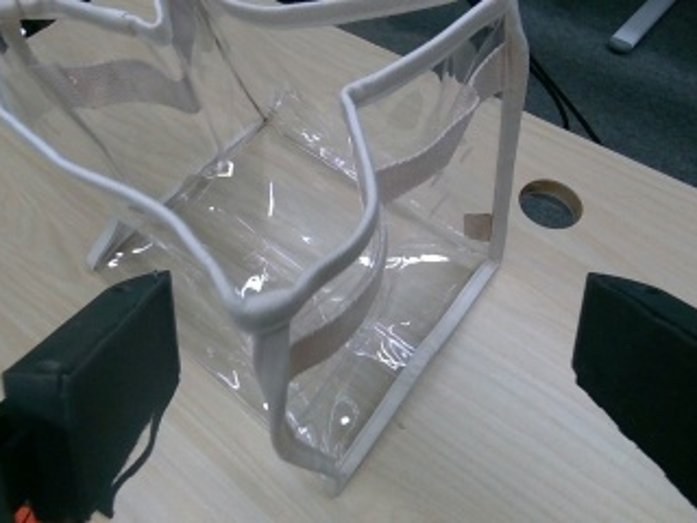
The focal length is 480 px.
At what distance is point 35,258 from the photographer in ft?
1.189

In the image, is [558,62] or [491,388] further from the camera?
[558,62]

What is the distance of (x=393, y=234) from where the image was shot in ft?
1.222

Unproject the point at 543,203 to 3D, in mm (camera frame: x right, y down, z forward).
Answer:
(161, -48, 398)

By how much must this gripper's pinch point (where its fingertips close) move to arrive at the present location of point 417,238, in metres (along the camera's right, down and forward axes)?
(0.048, -0.024, 0.258)

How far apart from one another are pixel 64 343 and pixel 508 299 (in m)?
0.320

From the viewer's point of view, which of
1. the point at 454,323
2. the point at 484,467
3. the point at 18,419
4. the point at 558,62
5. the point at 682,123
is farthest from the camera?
the point at 558,62

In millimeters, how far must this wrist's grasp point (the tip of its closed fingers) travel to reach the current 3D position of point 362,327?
223

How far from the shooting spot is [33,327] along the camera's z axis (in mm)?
333

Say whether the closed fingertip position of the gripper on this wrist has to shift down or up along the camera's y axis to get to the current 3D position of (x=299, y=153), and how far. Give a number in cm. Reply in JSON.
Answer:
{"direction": "up", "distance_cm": 10.1}

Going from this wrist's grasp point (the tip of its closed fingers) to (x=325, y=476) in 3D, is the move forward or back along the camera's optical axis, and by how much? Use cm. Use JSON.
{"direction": "forward", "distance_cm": 17.2}

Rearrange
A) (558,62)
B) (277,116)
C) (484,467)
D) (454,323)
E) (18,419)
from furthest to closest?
(558,62) → (277,116) → (454,323) → (484,467) → (18,419)

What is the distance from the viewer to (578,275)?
35.4 cm

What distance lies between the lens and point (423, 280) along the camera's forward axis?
352 millimetres

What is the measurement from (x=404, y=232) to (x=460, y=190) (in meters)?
0.065

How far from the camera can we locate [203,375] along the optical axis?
1.034 ft

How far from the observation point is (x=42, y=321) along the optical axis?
336mm

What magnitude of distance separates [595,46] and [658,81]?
21.2 centimetres

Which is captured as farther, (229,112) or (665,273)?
(229,112)

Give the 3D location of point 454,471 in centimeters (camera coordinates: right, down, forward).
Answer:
(6.3, 12.7, 28.6)

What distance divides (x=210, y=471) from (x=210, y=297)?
0.392 feet

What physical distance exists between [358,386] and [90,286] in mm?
215

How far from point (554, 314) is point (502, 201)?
8.9cm

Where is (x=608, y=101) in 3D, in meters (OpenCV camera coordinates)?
(0.735, -0.453, 1.356)

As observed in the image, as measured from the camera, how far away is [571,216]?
391mm

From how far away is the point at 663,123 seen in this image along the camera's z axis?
4.303 ft

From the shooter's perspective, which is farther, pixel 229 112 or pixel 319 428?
pixel 229 112
